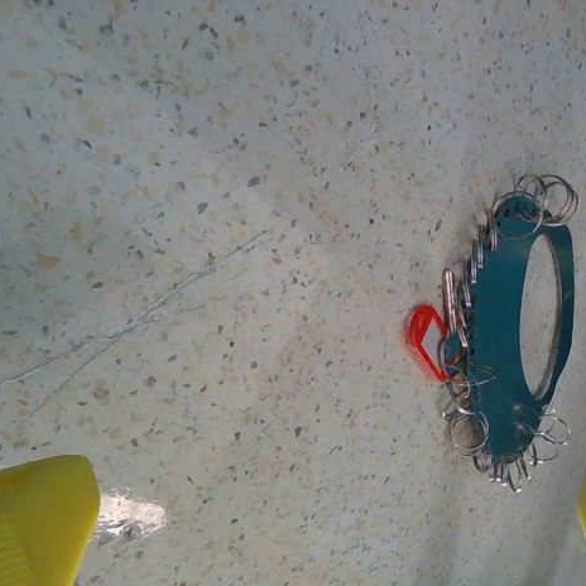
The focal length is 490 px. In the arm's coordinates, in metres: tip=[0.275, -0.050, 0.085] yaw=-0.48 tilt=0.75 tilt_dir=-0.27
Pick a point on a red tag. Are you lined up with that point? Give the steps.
Red tag: at (426, 328)
Going straight down, the gripper lands at: (166, 356)
Gap right in the picture ≈ 0.116 m
Gap up in the picture ≈ -0.021 m (measured parallel to the ground, though from here the point appears above the landing spot)
Picture right, in the arm's axes = (cos(yaw), sin(yaw)) = (cos(-0.48), sin(-0.48)) = (0.887, -0.462)
Picture up, in the arm's axes = (-sin(yaw), cos(yaw)) = (0.462, 0.887)
Move = gap right × picture right + gap up × picture up = 0.116 × (0.887, -0.462) + (-0.021) × (0.462, 0.887) = (0.093, -0.072) m
Goal = tip + move = (0.275, -0.050) + (0.093, -0.072) = (0.368, -0.122) m
Distance to move = √(0.093² + (-0.072)²) = 0.118 m
Lined up (within 0.02 m)? 0.118 ≥ 0.02, so no
